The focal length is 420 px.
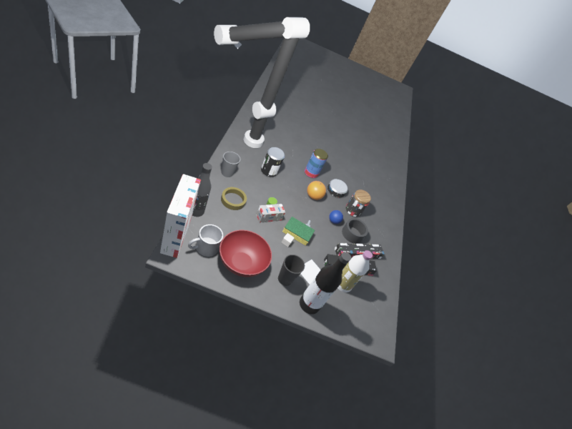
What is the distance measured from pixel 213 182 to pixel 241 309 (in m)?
0.776

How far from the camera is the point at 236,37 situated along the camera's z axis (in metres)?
1.547

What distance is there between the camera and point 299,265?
1.432 meters

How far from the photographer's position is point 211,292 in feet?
4.483

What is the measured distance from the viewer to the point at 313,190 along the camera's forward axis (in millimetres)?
1718

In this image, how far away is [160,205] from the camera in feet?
7.781

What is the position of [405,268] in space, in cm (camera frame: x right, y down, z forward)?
(75.9, 34.4, 267.1)

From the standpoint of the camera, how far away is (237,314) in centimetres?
210.1

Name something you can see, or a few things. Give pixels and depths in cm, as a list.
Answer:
- jar (358,203): 171.9 cm
- box (179,216): 122.5 cm
- tile (310,271): 152.2 cm

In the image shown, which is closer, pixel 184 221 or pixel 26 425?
pixel 184 221

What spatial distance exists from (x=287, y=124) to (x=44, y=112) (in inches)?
61.18

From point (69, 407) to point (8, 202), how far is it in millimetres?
1075

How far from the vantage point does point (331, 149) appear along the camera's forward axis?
2.029m

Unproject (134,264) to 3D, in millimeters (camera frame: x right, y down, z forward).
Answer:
(-759, 252, 2093)

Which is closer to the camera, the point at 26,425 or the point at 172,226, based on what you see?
the point at 172,226

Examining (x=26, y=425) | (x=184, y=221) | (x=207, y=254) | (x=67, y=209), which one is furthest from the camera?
(x=67, y=209)

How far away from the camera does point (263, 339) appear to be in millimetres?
2061

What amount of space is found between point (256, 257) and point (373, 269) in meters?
0.449
